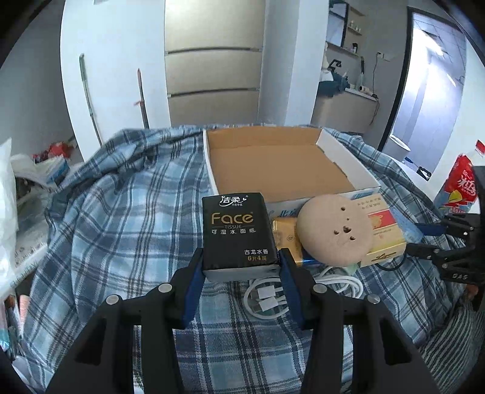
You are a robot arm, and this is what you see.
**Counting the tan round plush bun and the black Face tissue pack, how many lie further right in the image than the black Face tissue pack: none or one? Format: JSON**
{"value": "one"}

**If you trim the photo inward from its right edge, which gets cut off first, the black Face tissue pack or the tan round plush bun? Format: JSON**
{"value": "the tan round plush bun"}

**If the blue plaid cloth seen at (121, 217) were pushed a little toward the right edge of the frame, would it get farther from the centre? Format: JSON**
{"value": "no"}

